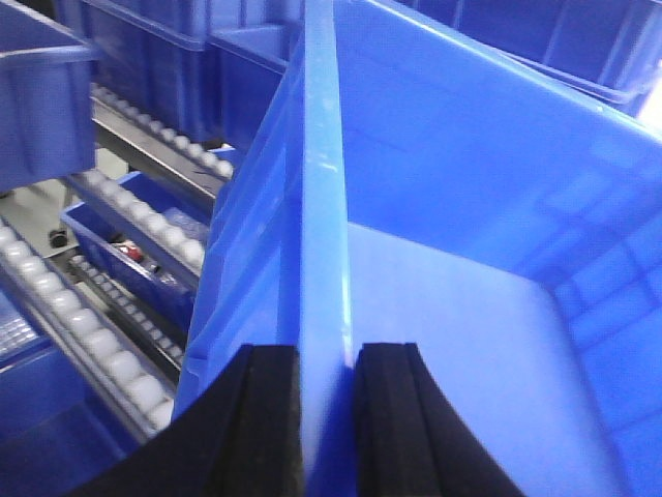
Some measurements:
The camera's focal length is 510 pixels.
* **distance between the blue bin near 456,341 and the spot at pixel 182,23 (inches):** 21.0
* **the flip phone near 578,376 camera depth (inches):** no flip phone in view
